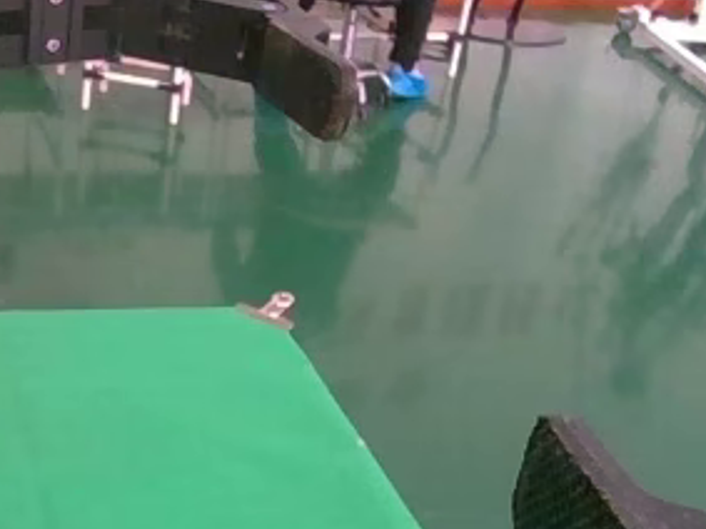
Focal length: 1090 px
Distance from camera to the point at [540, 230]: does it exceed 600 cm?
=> no
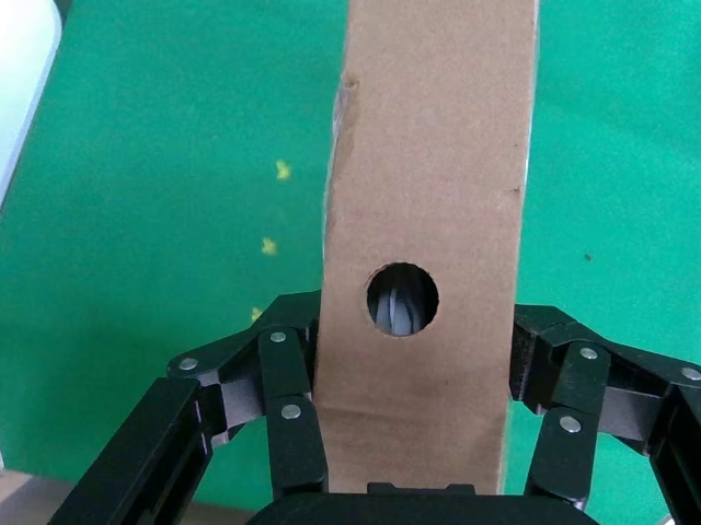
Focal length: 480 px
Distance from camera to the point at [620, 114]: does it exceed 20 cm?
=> yes
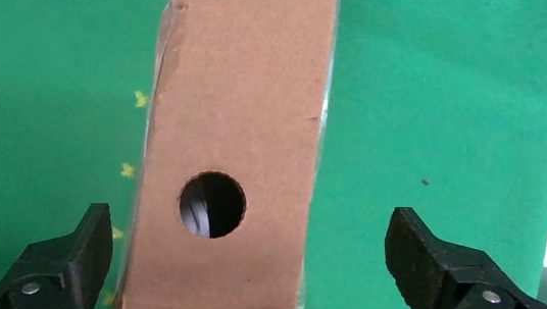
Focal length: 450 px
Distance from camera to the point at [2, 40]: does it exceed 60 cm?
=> no
